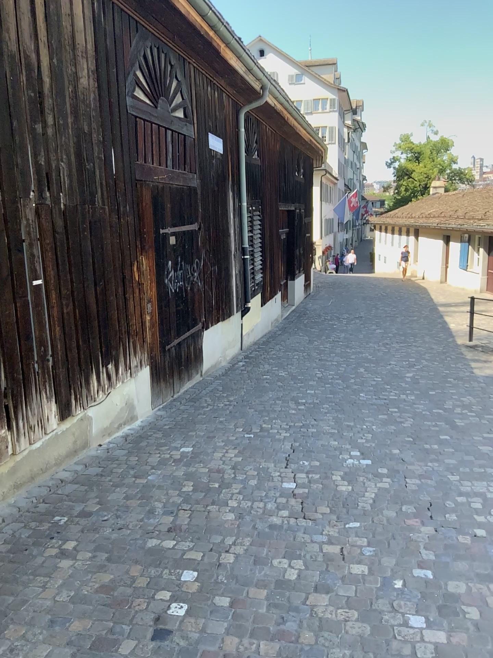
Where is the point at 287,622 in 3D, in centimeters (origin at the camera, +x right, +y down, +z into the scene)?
(18, 133, 247)

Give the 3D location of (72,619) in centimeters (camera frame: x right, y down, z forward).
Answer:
(-80, 133, 250)

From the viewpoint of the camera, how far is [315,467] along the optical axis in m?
4.38

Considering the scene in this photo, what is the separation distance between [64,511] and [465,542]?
2506mm

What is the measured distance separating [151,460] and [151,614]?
2105 millimetres

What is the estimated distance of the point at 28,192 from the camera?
3.83 metres

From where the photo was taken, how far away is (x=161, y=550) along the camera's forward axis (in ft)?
10.2

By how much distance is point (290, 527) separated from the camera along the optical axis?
3.39 meters

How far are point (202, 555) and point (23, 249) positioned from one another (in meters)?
2.38

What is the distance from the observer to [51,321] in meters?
4.20

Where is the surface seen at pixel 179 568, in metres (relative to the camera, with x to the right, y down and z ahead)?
(-0.36, 1.28, 2.93)

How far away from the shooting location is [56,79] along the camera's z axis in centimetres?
427

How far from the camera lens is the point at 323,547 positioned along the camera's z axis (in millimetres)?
3121

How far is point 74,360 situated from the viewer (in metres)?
4.55

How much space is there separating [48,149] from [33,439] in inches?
85.5

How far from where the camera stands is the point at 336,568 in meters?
2.90
